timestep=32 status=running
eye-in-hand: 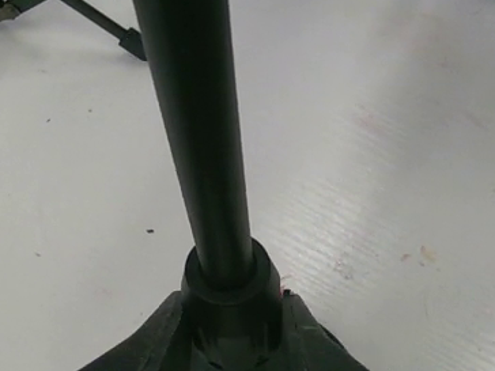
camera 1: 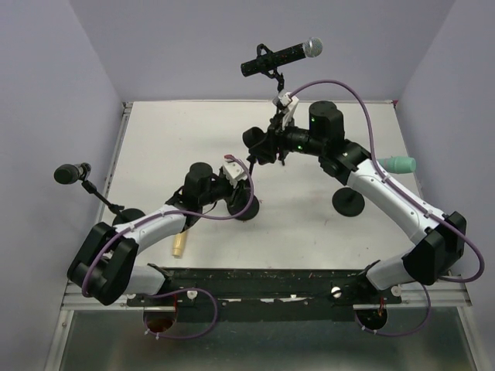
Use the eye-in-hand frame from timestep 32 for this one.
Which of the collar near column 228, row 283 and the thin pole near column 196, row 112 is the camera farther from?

The collar.

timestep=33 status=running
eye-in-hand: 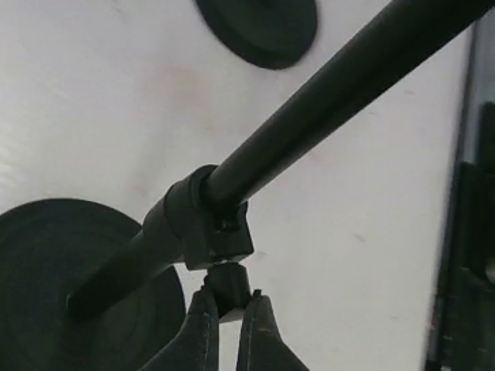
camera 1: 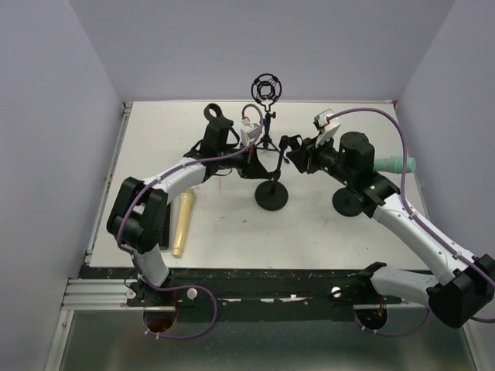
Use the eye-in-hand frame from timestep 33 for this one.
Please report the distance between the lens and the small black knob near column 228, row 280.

Roughly 14.1 centimeters.

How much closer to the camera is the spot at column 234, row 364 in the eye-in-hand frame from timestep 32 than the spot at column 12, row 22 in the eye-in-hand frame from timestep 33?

16.8 centimeters.

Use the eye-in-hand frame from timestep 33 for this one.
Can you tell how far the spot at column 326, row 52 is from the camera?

Roughly 44.9 centimeters.

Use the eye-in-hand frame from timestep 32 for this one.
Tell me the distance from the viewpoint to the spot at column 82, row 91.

Roughly 33.5 centimeters.

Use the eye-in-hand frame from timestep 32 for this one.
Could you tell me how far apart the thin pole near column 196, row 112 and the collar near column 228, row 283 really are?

Roughly 5.1 centimeters.

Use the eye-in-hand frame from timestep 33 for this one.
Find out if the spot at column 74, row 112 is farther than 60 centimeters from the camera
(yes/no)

No.

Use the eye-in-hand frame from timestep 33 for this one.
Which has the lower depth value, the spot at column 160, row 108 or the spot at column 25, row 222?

The spot at column 25, row 222.

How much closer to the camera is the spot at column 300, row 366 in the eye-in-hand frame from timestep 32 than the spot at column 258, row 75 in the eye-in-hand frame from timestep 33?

30.6 centimeters.

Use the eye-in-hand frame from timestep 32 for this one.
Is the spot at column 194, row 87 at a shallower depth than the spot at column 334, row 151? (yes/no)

Yes.

